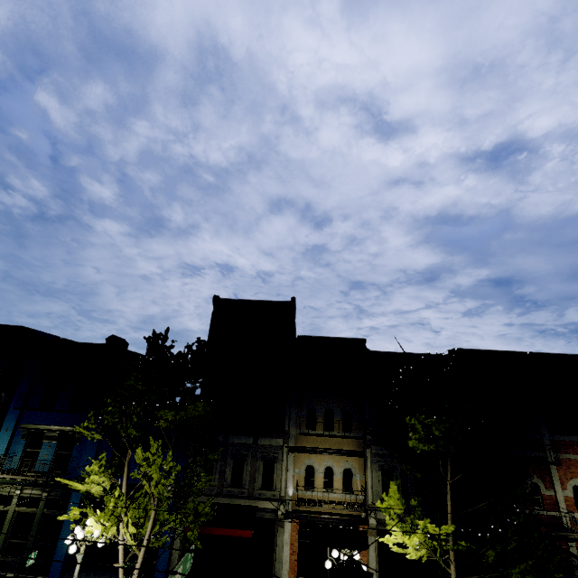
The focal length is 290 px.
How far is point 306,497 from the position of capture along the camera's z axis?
1474cm

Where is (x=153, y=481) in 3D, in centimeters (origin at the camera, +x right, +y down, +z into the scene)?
(-538, 768, 1152)

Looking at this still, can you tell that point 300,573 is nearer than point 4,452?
Yes

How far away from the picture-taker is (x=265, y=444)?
15484mm

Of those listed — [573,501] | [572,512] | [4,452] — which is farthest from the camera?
[4,452]

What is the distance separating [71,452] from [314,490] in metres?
13.3

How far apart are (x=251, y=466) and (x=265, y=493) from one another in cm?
145

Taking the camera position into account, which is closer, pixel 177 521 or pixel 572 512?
pixel 177 521

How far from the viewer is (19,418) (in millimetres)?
16344

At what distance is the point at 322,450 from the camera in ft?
50.3

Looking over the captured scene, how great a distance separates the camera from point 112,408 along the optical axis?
10586 mm

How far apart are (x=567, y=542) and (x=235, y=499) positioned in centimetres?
1582

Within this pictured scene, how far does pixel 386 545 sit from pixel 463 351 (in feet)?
35.3

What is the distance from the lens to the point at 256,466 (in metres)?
15.1

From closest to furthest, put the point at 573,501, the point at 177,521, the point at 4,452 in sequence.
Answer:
the point at 177,521, the point at 573,501, the point at 4,452

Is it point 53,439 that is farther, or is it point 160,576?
point 53,439

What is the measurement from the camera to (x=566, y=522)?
13.4 meters

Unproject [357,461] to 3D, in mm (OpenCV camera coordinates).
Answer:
(3596, 9121, 15242)

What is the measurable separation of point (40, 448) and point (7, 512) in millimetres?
2942

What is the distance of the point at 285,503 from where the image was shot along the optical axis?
14.8m

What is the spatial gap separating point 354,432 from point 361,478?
2.15 metres

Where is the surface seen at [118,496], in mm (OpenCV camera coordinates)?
(-8656, 10539, 14695)

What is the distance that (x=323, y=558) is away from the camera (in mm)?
13758
